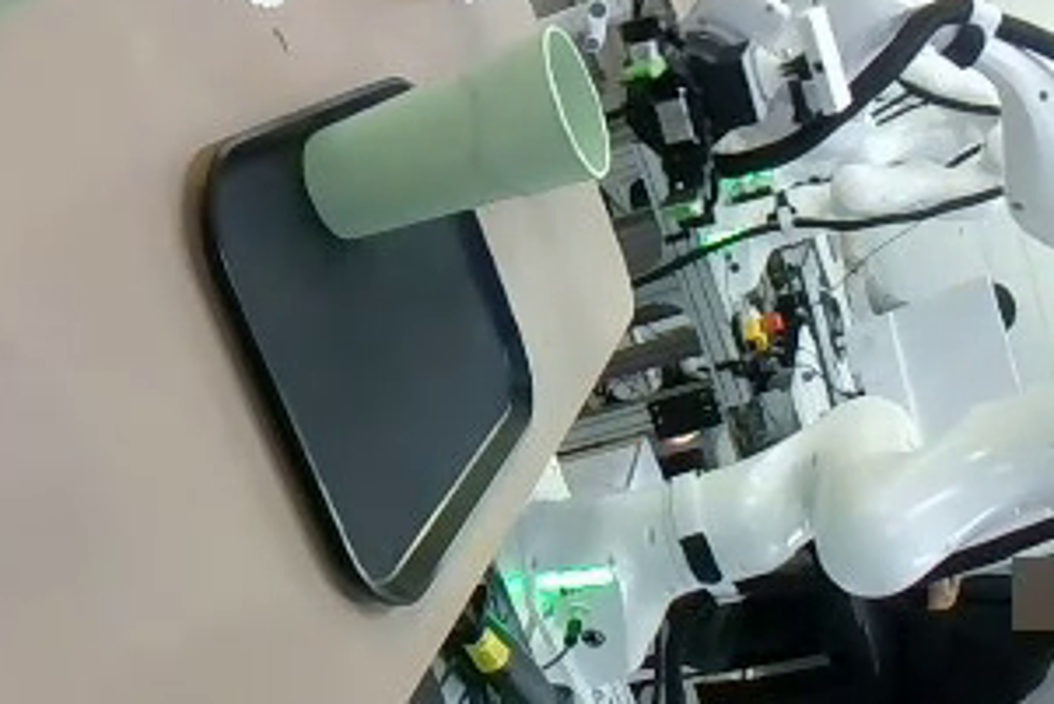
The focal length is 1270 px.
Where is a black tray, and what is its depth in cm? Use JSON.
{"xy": [383, 348], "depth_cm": 77.8}
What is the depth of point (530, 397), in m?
0.974
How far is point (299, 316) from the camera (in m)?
0.678
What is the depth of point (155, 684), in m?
0.489
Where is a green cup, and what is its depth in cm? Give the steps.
Pixel: (516, 124)
Edge pixels: (428, 85), (481, 203)
Size in the image = √((481 − 428)² + (203 − 85)²) = 129 px
Real size ≈ 7.1 cm
Depth = focal length × real size ÷ size in the image = 1270 × 7.1 ÷ 129 = 69.9 cm
